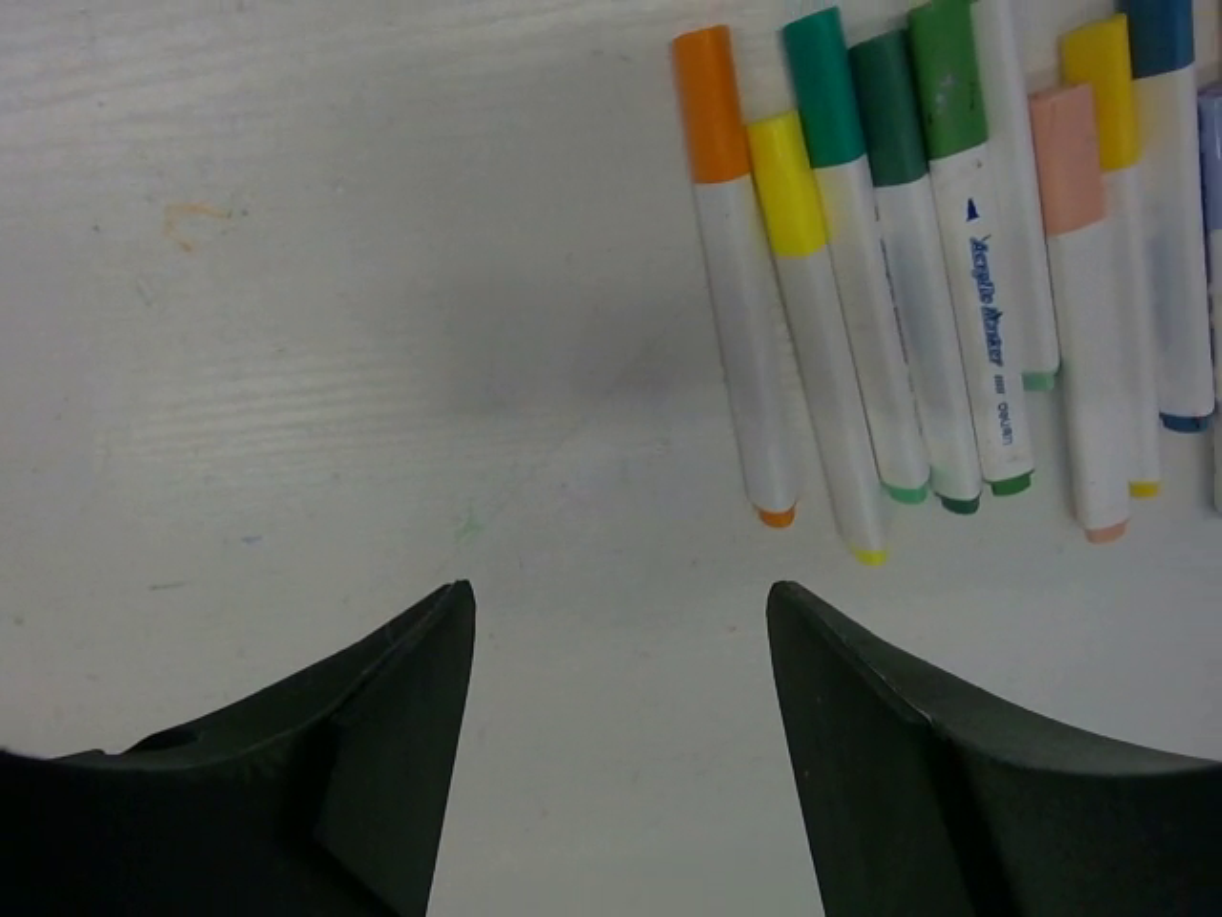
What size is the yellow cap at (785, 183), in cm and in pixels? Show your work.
Real span ≈ 3.1 cm
Edges: (769, 118), (803, 255)
Span in pixels = √((803 − 769)² + (255 − 118)²) = 141 px
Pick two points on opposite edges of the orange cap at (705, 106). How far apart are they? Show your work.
Real span ≈ 1.2 cm
Edges: (681, 110), (738, 101)
Span in pixels = √((738 − 681)² + (110 − 101)²) = 58 px
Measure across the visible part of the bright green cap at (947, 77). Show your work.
Real span ≈ 1.3 cm
Edges: (918, 82), (978, 73)
Span in pixels = √((978 − 918)² + (82 − 73)²) = 61 px
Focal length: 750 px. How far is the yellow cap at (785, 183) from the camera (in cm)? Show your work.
Depth = focal length × real span / span in pixels = 750 × 3.1 / 141 = 16.5 cm
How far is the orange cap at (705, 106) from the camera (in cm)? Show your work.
Depth = focal length × real span / span in pixels = 750 × 1.2 / 58 = 15.5 cm
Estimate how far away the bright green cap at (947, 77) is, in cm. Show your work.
Depth = focal length × real span / span in pixels = 750 × 1.3 / 61 = 16.0 cm
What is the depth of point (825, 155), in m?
0.167
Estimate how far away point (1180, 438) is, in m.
0.207
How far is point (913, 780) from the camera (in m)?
0.074
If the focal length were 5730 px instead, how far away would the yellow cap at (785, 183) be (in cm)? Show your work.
Depth = focal length × real span / span in pixels = 5730 × 3.1 / 141 = 126.0 cm
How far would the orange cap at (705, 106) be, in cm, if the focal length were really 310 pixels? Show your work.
Depth = focal length × real span / span in pixels = 310 × 1.2 / 58 = 6.4 cm
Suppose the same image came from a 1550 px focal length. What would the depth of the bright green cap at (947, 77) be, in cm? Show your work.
Depth = focal length × real span / span in pixels = 1550 × 1.3 / 61 = 33.0 cm
